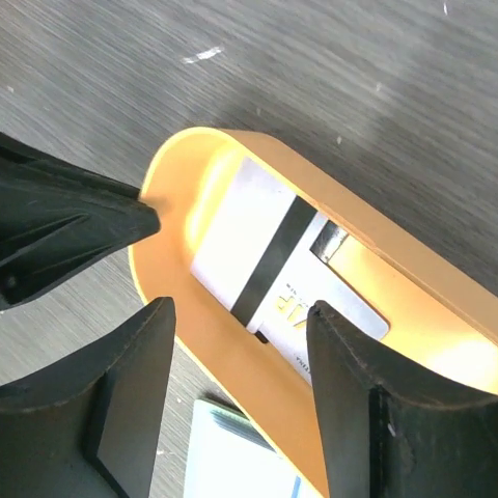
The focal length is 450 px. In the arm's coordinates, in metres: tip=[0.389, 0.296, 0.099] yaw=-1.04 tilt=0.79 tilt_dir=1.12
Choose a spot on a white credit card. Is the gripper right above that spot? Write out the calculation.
White credit card: pixel (259, 269)
Where the gripper would land: (313, 261)
Offset right in the picture ≈ -0.029 m
Offset up in the picture ≈ -0.007 m
Picture right, in the arm's axes = (cos(yaw), sin(yaw)) = (cos(-1.04), sin(-1.04)) = (0.506, -0.862)
Picture up, in the arm's axes = (-sin(yaw), cos(yaw)) = (0.862, 0.506)
Move = offset right × picture right + offset up × picture up = -0.029 × (0.506, -0.862) + (-0.007) × (0.862, 0.506) = (-0.021, 0.021) m
New position = tip + move = (0.389, 0.296) + (-0.021, 0.021) = (0.368, 0.317) m
Distance to move = √((-0.021)² + 0.021²) = 0.030 m
Lined up (within 0.02 m)? 0.030 ≥ 0.02, so no
